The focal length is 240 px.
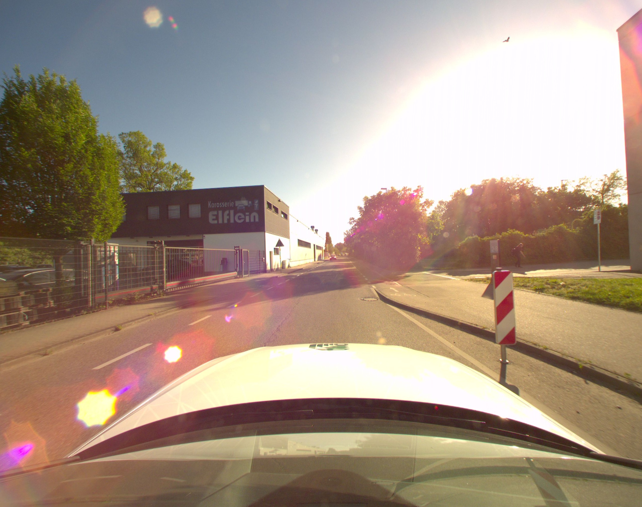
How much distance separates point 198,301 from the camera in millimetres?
8820

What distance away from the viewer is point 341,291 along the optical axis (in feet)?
33.6

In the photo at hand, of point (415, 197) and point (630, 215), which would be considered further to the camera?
point (415, 197)

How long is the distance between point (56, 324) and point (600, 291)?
1397 cm

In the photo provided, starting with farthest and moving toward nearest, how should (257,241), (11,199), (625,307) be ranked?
(257,241), (11,199), (625,307)

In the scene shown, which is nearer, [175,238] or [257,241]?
[257,241]

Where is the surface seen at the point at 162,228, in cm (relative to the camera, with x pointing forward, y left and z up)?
(2350, 1594, 231)

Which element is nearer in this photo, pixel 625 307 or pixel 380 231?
pixel 625 307

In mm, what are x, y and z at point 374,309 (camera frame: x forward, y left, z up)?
(6737, -1366, -1587)

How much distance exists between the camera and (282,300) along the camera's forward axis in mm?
8548

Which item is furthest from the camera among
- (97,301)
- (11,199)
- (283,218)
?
(283,218)

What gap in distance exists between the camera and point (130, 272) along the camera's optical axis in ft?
27.3

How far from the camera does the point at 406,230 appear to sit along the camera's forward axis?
72.6 feet

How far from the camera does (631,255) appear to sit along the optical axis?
439 inches

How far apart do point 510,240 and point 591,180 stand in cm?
4629

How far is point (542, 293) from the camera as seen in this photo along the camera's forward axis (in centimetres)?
758

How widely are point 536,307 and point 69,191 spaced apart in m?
12.8

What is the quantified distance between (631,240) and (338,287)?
1374cm

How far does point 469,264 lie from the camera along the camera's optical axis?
20.6m

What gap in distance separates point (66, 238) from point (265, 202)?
16344 millimetres

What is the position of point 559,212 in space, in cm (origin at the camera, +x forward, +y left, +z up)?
(3339, -3252, 542)

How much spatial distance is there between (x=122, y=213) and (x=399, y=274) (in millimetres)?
16668

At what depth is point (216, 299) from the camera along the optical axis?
9.50 meters
